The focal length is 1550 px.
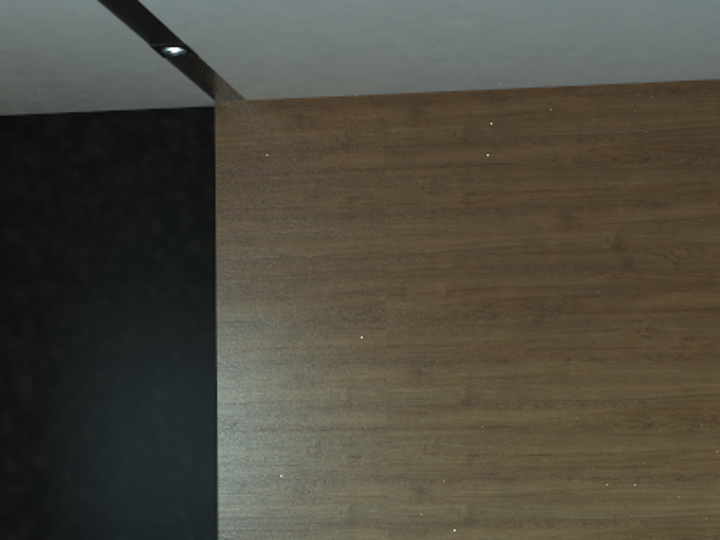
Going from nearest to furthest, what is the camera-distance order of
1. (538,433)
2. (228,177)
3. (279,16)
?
(279,16)
(538,433)
(228,177)

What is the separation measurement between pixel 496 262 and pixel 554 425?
41.3 inches

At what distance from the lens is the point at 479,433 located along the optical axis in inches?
367

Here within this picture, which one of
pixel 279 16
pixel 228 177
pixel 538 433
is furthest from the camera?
pixel 228 177

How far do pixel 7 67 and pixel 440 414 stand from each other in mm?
3189

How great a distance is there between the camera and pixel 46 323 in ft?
33.0

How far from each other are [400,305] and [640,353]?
4.87ft

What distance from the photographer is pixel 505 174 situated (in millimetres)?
9512

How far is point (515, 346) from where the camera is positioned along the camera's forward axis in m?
9.35

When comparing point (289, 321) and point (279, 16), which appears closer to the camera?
point (279, 16)

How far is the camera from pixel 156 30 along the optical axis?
27.8ft

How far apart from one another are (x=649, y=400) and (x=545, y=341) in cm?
72

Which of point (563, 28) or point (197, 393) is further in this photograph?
point (197, 393)

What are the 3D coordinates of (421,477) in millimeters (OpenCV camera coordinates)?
(370, 1255, 9354)

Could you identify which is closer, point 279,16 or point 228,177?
point 279,16

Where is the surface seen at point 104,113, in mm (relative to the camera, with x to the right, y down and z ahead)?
(-1611, -973, 10180)

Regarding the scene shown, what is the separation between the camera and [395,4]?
8.00 metres

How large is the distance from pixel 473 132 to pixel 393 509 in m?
2.34

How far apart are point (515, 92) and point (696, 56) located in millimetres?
1181

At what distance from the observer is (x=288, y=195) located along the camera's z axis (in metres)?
9.76

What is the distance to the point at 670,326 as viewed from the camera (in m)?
9.19

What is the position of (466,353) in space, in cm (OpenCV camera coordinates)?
(65, 50, 940)

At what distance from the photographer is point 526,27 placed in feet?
27.4
